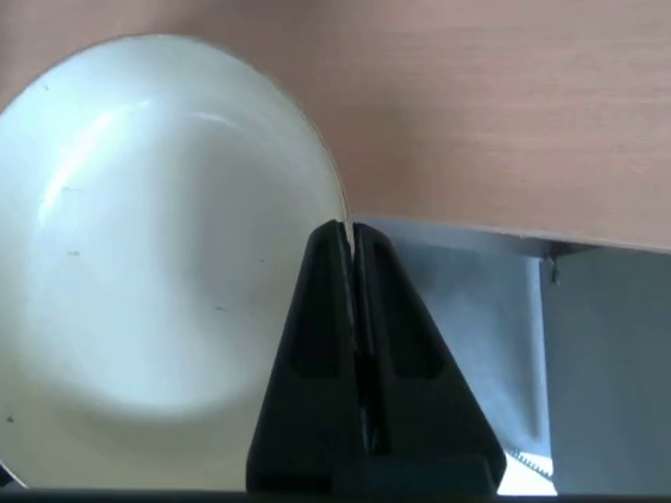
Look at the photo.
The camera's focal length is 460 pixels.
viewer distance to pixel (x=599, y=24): 22.9 cm.
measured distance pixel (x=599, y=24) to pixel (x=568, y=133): 5.6 cm.
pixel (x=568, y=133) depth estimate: 22.8 cm.
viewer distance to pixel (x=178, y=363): 17.1 cm.
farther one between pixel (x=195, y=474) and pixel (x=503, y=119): Pixel (x=503, y=119).
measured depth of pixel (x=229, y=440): 15.8 cm.
